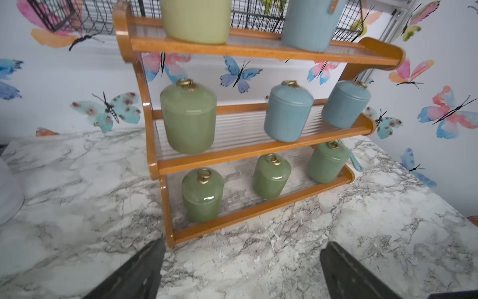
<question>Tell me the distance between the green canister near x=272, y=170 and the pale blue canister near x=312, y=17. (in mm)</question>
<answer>241</answer>
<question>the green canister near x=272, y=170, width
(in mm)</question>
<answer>70</answer>
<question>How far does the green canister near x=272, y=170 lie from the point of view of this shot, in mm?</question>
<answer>342</answer>
